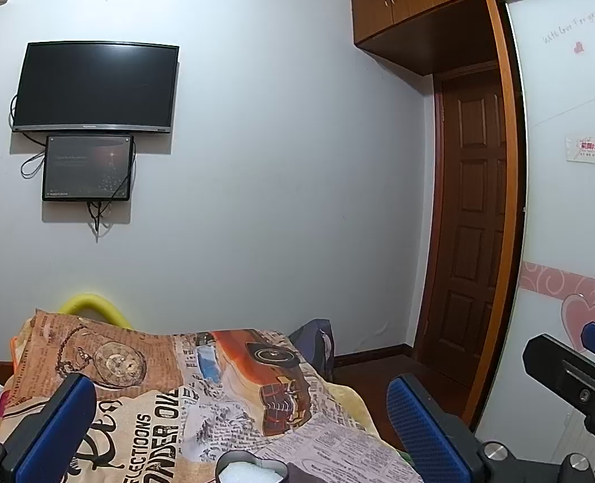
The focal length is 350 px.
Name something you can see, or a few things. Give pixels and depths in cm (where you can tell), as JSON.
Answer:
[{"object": "newspaper-print blanket", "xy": [150, 445], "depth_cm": 41.5}, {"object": "wardrobe door", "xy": [592, 151]}]

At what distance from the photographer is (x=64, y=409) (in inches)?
2.86

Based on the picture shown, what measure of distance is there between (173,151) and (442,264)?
1.767m

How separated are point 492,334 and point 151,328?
4.931ft

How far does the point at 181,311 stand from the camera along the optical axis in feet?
5.176

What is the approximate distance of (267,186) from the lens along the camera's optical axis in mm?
1740

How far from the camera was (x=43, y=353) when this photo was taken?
60.1 centimetres

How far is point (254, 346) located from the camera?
94.3 centimetres

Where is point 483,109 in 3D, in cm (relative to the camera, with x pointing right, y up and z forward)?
(119.9, 85.3, 187.7)

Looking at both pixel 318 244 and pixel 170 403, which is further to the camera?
pixel 318 244

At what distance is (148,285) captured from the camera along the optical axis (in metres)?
1.492

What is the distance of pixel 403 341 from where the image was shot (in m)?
2.418

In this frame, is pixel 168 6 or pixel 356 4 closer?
pixel 168 6

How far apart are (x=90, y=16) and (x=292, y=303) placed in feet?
6.092

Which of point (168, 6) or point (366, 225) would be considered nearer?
point (168, 6)

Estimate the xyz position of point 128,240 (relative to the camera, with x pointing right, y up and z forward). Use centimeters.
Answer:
(-74.7, 1.7, 143.0)

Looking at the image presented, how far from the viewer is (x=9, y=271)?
1150 millimetres

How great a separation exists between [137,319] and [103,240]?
0.409 m
